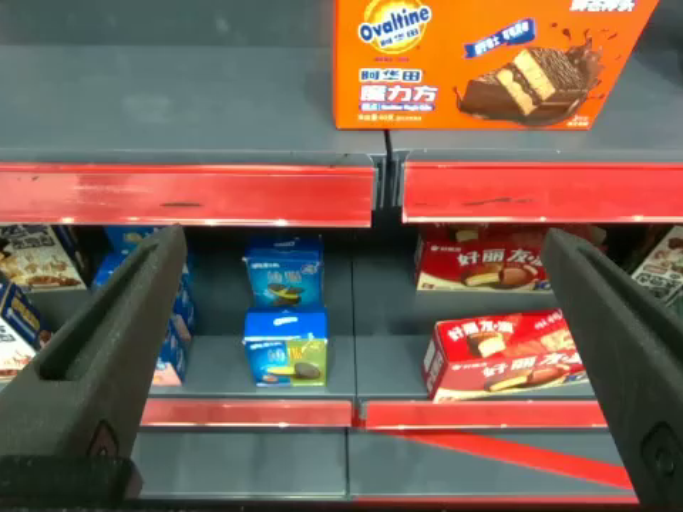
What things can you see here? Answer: Snack boxes, grey shelves with red edges, gripper fingers
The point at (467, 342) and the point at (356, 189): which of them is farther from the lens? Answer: point at (467, 342)
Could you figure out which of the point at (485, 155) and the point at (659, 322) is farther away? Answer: point at (485, 155)
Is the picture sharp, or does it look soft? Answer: It looks a little soft, though the larger print on the packages is still readable.
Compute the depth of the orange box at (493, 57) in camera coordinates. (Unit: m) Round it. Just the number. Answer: 0.28
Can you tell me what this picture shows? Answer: Two dark gripper fingers reach toward grey shelves with red edges, stocked with colourful boxes of packaged snacks.
